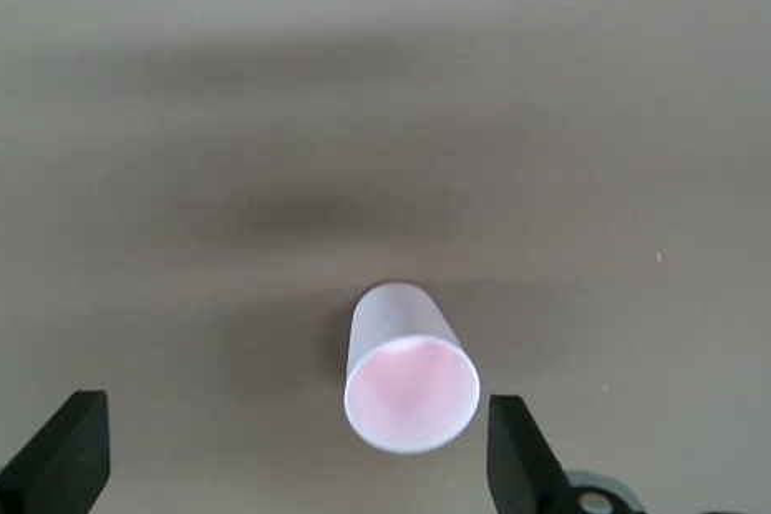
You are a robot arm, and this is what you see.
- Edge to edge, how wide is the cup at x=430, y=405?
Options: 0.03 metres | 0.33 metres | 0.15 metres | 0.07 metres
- 0.07 metres
